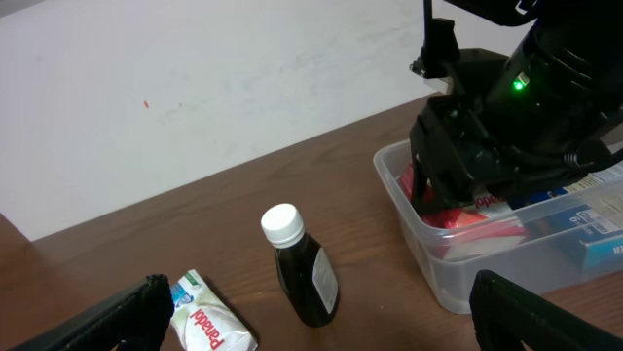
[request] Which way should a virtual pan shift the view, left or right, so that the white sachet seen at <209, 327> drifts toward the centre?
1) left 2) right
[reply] 1)
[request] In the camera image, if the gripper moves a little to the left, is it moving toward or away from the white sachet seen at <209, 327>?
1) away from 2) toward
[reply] 2)
